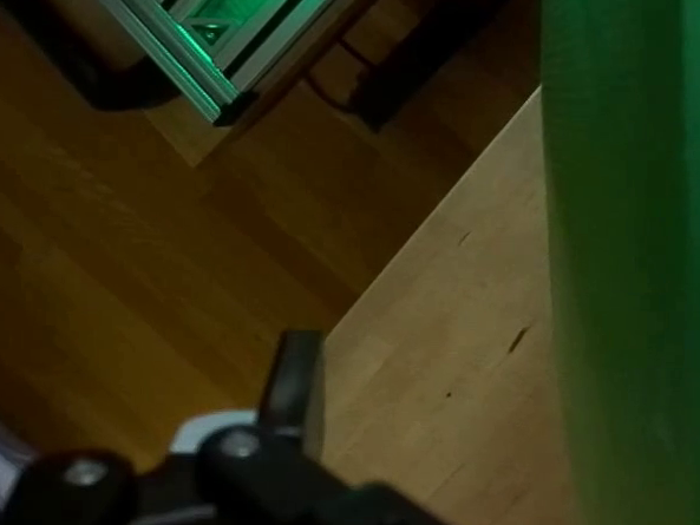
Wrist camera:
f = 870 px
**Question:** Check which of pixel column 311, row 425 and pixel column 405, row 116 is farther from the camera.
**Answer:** pixel column 405, row 116

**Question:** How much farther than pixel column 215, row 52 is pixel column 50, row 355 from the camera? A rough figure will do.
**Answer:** ~1118 mm

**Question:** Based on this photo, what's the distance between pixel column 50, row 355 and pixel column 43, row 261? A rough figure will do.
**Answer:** ~201 mm

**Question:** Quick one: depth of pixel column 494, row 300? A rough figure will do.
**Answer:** ~609 mm

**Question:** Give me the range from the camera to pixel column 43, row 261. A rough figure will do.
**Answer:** ~1803 mm

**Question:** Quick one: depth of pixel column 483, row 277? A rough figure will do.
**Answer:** ~608 mm

